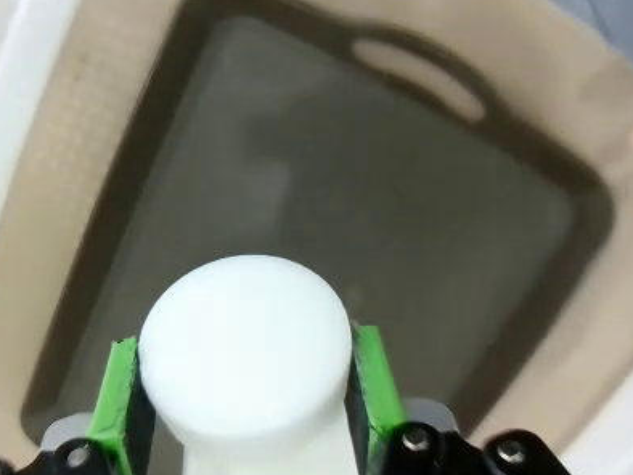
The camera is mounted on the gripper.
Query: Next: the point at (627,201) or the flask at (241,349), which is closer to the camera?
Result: the flask at (241,349)
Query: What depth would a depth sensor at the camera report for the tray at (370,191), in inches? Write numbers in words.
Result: fourteen inches
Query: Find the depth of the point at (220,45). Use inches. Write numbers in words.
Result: thirteen inches
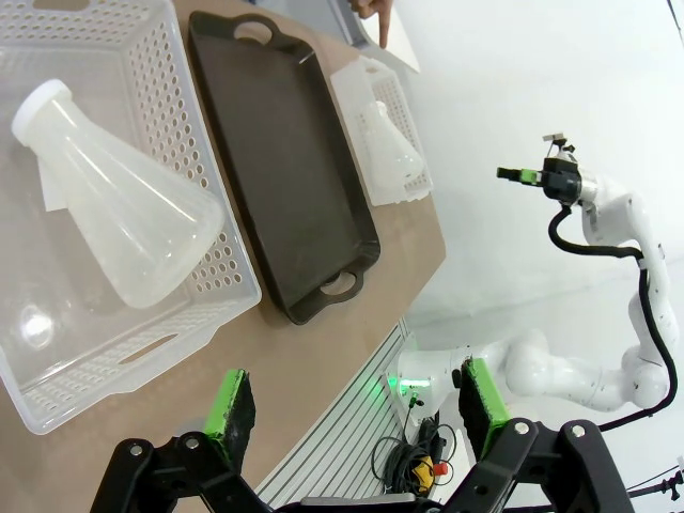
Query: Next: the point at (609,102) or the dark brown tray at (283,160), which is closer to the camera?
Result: the dark brown tray at (283,160)
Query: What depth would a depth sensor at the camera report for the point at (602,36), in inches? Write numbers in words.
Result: forty-three inches
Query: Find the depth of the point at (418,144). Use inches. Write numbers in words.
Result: thirty-three inches
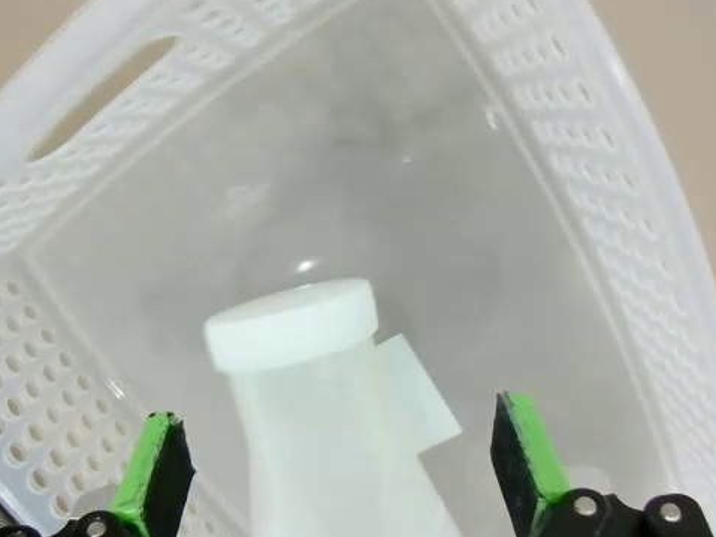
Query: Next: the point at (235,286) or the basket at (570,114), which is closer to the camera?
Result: the basket at (570,114)
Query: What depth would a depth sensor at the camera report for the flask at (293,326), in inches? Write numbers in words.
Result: six inches
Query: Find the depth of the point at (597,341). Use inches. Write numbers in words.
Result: eight inches
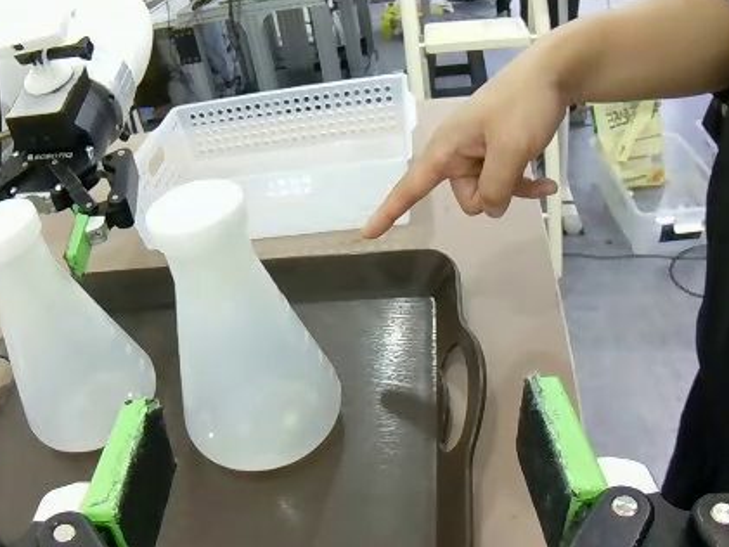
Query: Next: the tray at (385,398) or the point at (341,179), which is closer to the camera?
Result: the tray at (385,398)
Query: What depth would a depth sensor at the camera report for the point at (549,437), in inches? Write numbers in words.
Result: five inches
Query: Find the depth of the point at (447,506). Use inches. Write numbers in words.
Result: thirteen inches
